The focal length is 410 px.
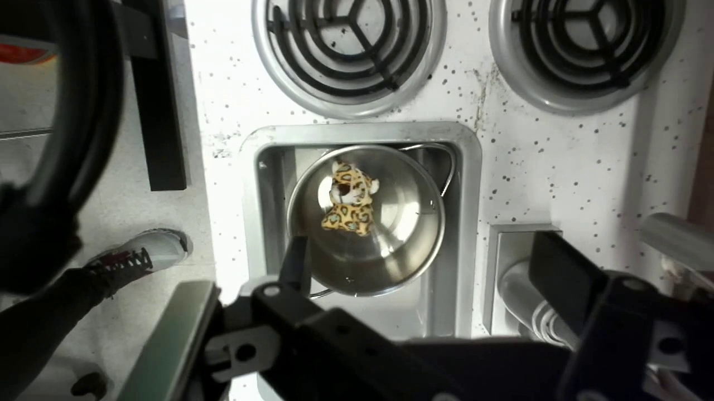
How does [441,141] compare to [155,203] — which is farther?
[155,203]

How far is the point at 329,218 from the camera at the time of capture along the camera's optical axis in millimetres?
314

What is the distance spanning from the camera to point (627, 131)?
30.6 centimetres

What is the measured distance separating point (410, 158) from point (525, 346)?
0.21m

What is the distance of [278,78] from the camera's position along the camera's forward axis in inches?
11.07

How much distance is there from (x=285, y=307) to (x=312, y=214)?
221 millimetres

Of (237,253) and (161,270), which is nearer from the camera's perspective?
(237,253)

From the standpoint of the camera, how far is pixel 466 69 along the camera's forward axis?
28.9cm

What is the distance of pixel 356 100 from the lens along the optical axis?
0.931ft

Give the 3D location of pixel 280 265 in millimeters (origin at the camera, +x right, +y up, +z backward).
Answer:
(-62, -51, -331)

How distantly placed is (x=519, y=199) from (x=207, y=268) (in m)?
0.80

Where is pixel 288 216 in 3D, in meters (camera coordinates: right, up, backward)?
(-0.051, -0.011, -0.304)

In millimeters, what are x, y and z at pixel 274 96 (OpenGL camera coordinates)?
(-59, 75, -293)

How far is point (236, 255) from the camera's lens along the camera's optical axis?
32.5 cm

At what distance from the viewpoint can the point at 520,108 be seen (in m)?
0.30

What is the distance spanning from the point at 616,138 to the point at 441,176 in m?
0.13

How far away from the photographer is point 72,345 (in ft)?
3.30

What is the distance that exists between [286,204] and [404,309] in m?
0.23

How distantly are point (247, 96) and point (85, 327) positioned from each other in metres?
0.98

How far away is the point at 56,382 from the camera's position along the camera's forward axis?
1.03m

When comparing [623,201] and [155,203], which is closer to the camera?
[623,201]
